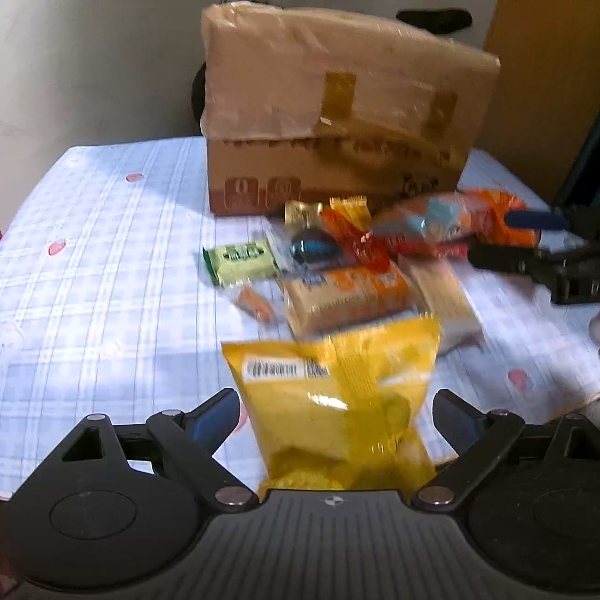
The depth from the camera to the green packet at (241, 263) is 29.5 centimeters.
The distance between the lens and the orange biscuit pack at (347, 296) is 27.3 centimeters.
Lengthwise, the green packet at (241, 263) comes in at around 6.2 centimeters.
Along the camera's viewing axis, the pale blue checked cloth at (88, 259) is 29.0 centimeters out.
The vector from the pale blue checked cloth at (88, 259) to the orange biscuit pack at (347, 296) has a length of 27.0 centimeters.
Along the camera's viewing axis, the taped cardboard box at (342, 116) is 28.8 centimeters out.
